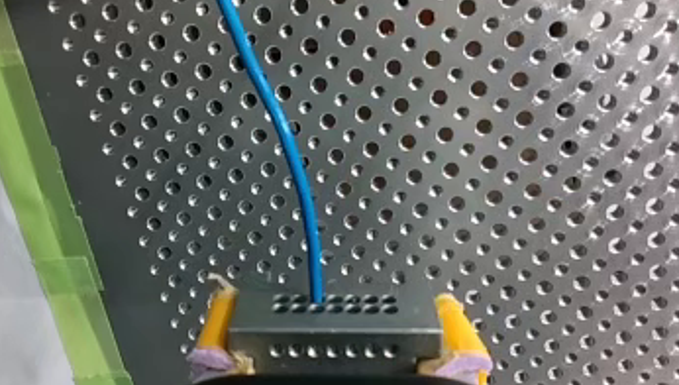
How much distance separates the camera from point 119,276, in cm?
37.4
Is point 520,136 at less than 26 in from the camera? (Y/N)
Y
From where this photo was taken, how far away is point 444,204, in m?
0.331
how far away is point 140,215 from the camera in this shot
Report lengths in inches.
14.0
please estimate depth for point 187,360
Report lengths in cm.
39.0
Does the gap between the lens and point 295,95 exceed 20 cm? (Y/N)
Y
